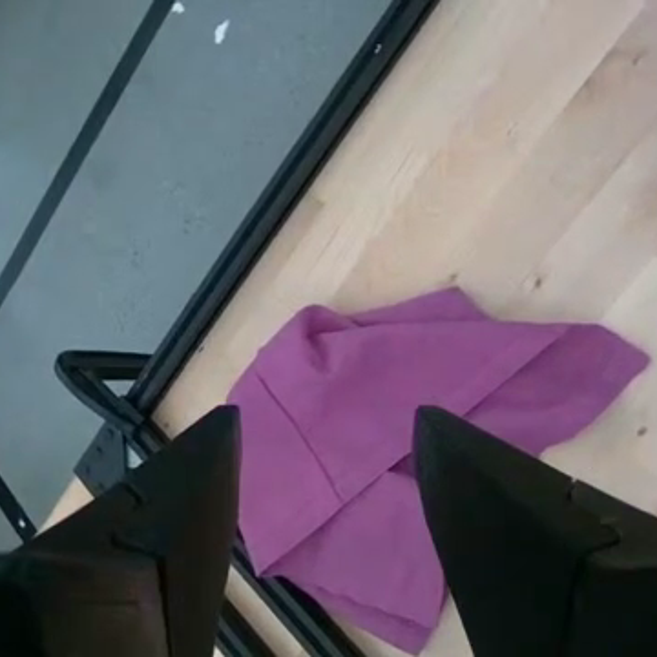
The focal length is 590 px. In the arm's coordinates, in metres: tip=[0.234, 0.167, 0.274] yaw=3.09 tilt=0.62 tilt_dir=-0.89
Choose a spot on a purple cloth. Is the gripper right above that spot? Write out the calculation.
Purple cloth: at (334, 385)
Spot straight below the gripper: (491, 407)
Error right in the picture ≈ -0.093 m
Error up in the picture ≈ 0.013 m
Picture right, in the arm's axes = (cos(yaw), sin(yaw)) = (cos(3.09), sin(3.09)) = (-0.999, 0.052)
Picture up, in the arm's axes = (-sin(yaw), cos(yaw)) = (-0.052, -0.999)
Move = error right * picture right + error up * picture up = -0.093 * (-0.999, 0.052) + 0.013 * (-0.052, -0.999) = (0.092, -0.018) m
New position = tip + move = (0.234, 0.167) + (0.092, -0.018) = (0.326, 0.149) m
Distance to move = sqrt(0.092^2 + (-0.018)^2) = 0.094 m
Lined up (within 0.02 m)? 0.094 >= 0.02, so no
